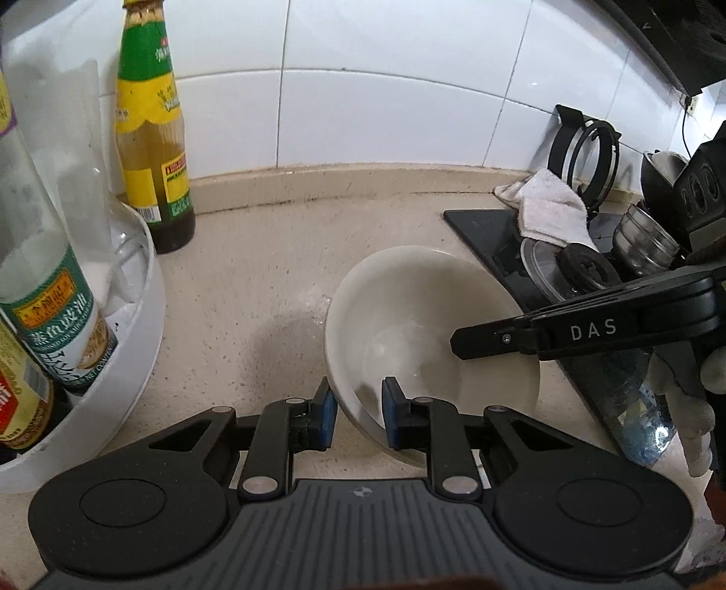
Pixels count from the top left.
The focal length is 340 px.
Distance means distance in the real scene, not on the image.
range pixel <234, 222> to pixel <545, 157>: 55.4 cm.
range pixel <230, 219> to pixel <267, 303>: 14.2 cm.
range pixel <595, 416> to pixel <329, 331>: 28.1 cm.
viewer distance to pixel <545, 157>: 52.8 cm.
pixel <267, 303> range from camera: 29.1 cm.
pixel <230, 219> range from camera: 36.7 cm.
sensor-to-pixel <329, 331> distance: 14.1 cm.
